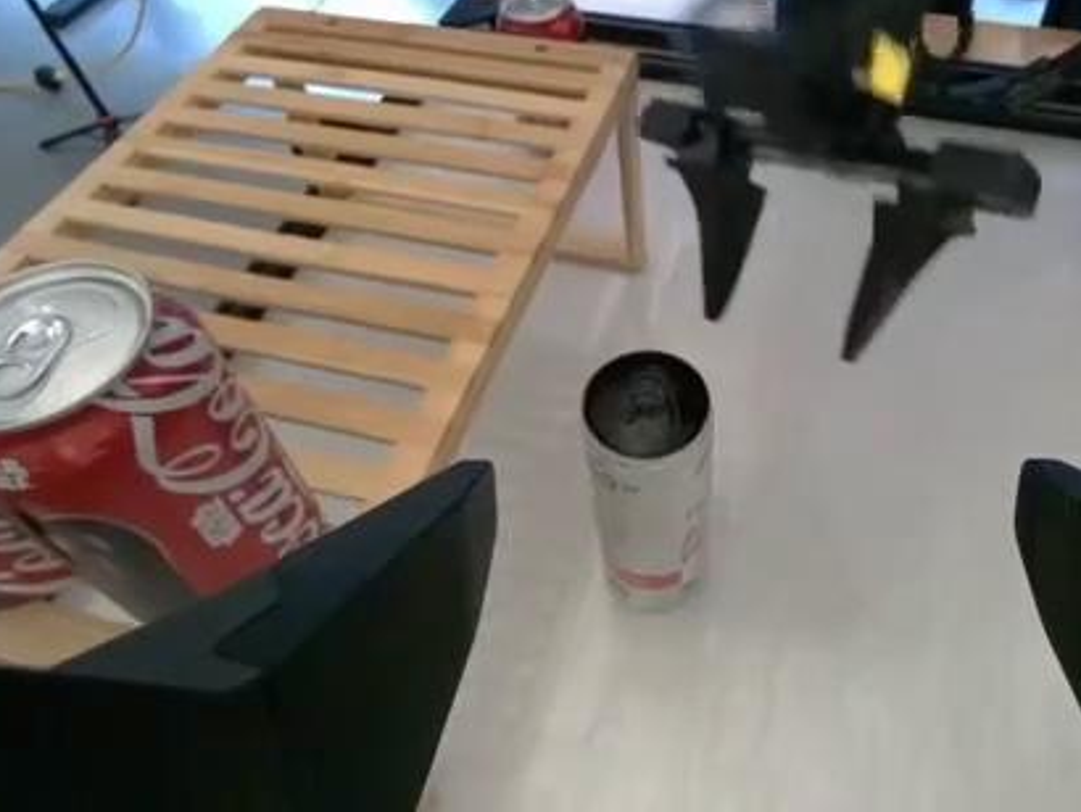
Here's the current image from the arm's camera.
Does the slim can stretch wider than 3 cm? Reply YES or NO.
Answer:
YES
Work out how far the slim can is from the camera's viewpoint. No need to be exact.
Answer:
36 cm
